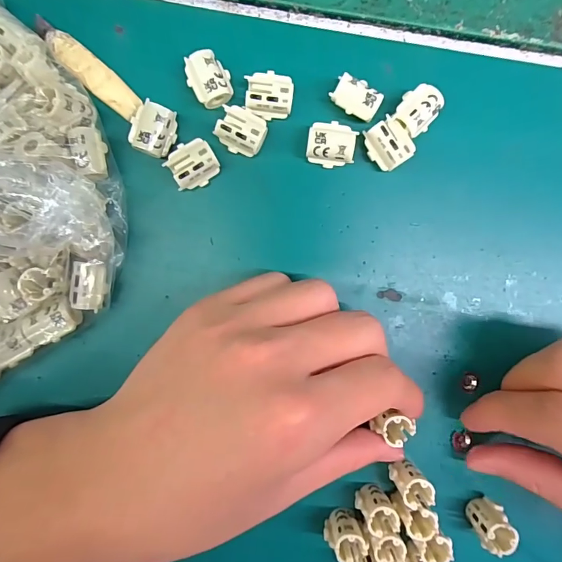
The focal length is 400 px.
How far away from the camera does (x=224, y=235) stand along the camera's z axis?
0.20 metres

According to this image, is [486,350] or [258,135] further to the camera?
[486,350]

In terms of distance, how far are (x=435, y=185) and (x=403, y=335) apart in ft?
0.25

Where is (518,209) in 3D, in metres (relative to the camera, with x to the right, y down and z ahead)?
(0.119, -0.036, 0.202)

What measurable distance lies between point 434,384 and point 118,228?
172mm

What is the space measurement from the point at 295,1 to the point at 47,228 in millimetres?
155

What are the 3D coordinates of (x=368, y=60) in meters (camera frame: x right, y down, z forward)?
(0.043, -0.108, 0.193)

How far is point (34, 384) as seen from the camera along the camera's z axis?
0.644 ft

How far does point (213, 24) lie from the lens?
0.19 m

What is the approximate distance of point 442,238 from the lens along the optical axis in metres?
0.20

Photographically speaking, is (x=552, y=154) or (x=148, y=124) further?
(x=552, y=154)

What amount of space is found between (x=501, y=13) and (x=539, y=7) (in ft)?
0.06

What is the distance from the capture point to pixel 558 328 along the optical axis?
20.6cm

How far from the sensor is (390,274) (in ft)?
0.66

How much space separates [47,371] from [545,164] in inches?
10.48

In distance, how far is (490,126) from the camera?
0.20 metres

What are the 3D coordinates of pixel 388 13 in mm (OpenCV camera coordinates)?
(52, -130, 192)

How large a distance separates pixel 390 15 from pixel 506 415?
0.19 metres

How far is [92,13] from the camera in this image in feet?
0.61

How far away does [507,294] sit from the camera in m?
0.20

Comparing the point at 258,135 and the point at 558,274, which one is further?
the point at 558,274
